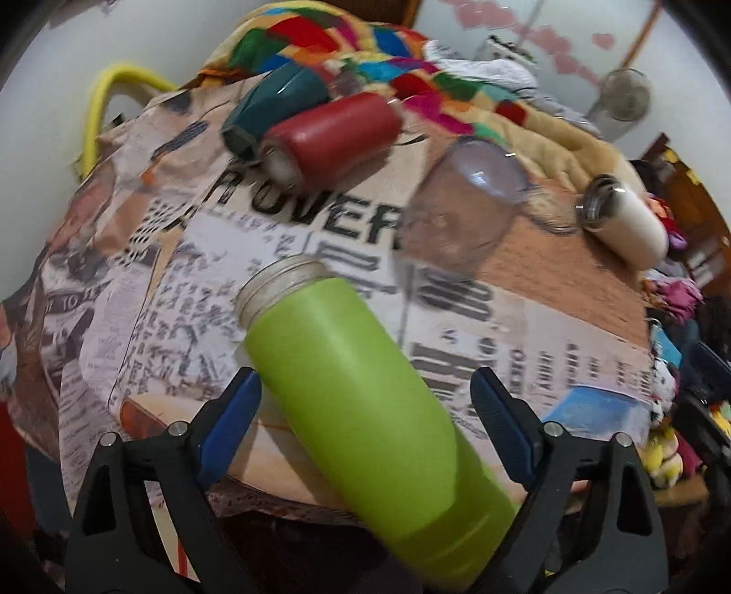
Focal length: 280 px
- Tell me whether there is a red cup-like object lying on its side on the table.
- Yes, there is.
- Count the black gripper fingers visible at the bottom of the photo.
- There are two gripper fingers.
- Does the camera see point (284, 324) at a greater distance than the red cup near (337, 133)? Reply YES or NO.
- NO
- How far away from the viewer does the teal cup near (274, 105) sit?
- 169 mm
- I'm trying to figure out if the lime green cup near (361, 401) or point (242, 490) is closer to the camera. Which?
- The lime green cup near (361, 401)
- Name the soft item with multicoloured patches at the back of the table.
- It is a colourful patchwork blanket.
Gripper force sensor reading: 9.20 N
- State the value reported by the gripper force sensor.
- The gripper force sensor reads 9.20 N.
